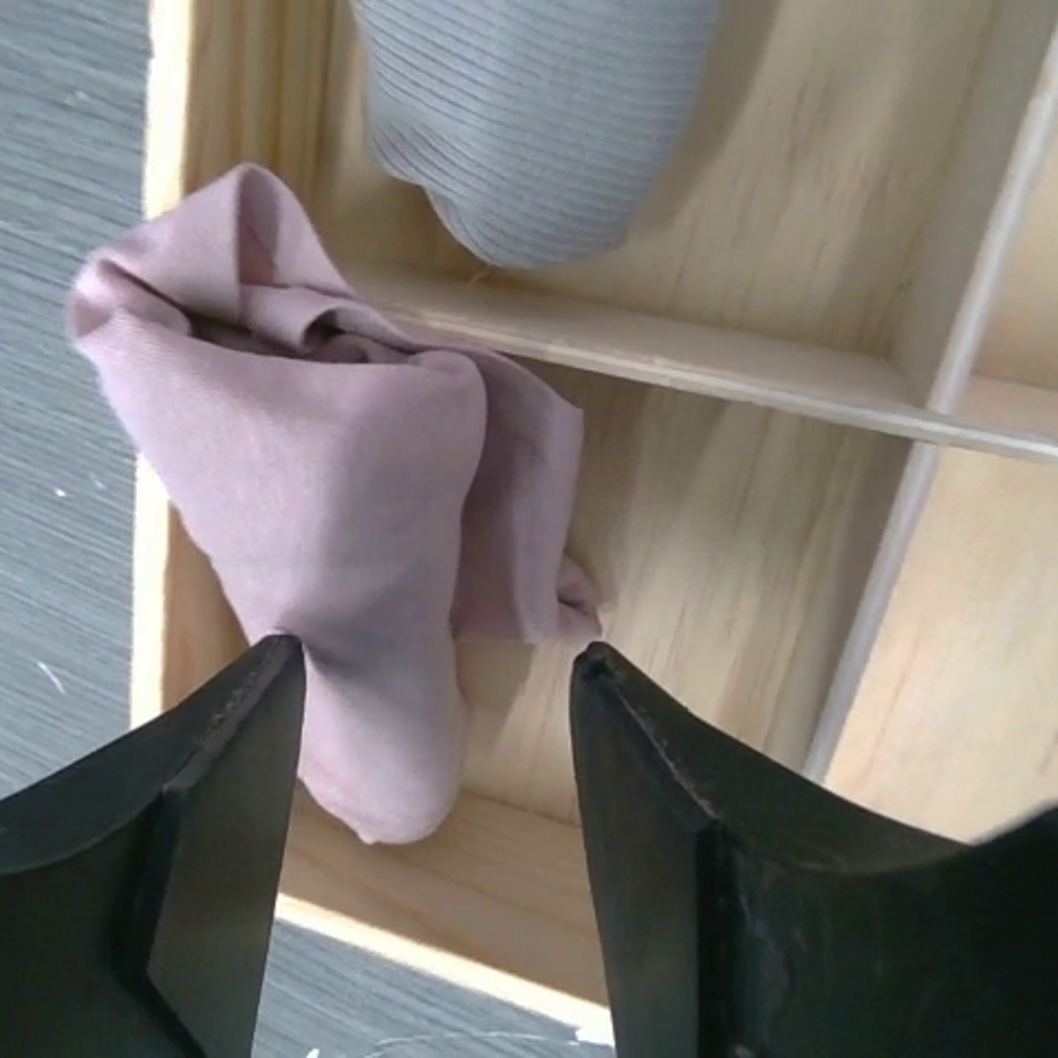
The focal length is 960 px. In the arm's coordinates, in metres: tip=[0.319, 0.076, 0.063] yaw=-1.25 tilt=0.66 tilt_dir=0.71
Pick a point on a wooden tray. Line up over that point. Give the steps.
Wooden tray: at (988, 296)
Going straight down, the gripper lands at: (429, 656)
Gap right in the picture ≈ 0.070 m
Gap up in the picture ≈ 0.056 m
Picture right, in the arm's axes = (cos(yaw), sin(yaw)) = (cos(-1.25), sin(-1.25)) = (0.315, -0.949)
Picture up, in the arm's axes = (-sin(yaw), cos(yaw)) = (0.949, 0.315)
Move = gap right · picture right + gap up · picture up = 0.070 · (0.315, -0.949) + 0.056 · (0.949, 0.315) = (0.075, -0.049) m
Target = tip + move = (0.319, 0.076) + (0.075, -0.049) = (0.394, 0.027) m
Length of the move = √(0.075² + (-0.049)²) = 0.090 m
Lined up already (within 0.02 m)? 0.090 ≥ 0.02, so no
